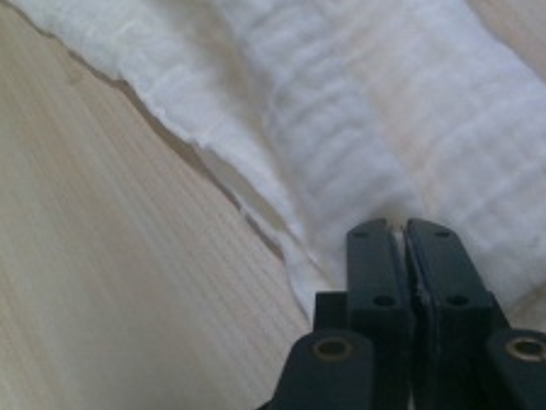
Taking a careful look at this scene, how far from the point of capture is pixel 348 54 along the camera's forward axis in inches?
5.55

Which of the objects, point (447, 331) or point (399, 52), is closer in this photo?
point (447, 331)

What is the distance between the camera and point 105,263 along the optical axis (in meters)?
0.14

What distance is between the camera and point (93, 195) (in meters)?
0.15

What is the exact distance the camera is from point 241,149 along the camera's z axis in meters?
0.13

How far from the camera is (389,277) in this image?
0.08 metres

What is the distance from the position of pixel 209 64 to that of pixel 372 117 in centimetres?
5.4

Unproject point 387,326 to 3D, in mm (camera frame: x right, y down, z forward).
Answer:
(16, 17, 73)

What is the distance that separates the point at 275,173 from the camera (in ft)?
0.40

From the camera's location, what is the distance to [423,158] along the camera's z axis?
109mm

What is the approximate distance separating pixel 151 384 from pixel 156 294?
0.070ft

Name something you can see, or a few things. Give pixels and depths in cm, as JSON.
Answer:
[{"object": "cloth", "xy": [421, 98], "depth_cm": 12.0}]

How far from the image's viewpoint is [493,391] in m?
0.06

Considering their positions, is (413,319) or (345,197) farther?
(345,197)

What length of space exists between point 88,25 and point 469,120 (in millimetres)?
127

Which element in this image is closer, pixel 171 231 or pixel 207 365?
pixel 207 365

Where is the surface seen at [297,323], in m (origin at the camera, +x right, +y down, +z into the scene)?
(0.006, 0.026, 0.115)
